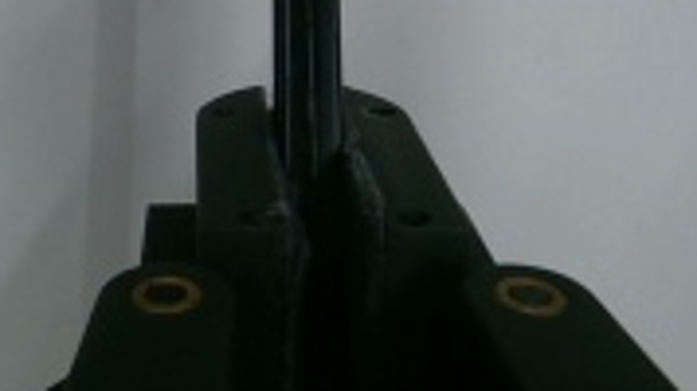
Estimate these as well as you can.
the spot at (577, 256) behind the spot at (142, 381) (depth) - 6 centimeters.
shallower of the spot at (323, 130) and the spot at (581, 127) - The spot at (323, 130).
the spot at (522, 84) depth (from camera) - 12 centimeters.
depth at the spot at (667, 185) - 12 centimeters.
